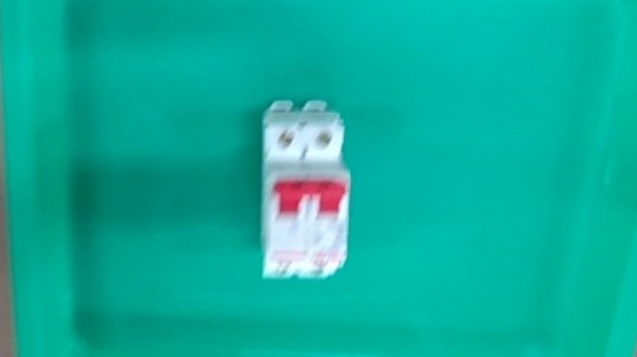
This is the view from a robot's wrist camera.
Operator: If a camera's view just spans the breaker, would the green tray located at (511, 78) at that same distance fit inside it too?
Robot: no
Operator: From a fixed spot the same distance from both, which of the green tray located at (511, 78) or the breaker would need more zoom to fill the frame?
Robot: the breaker
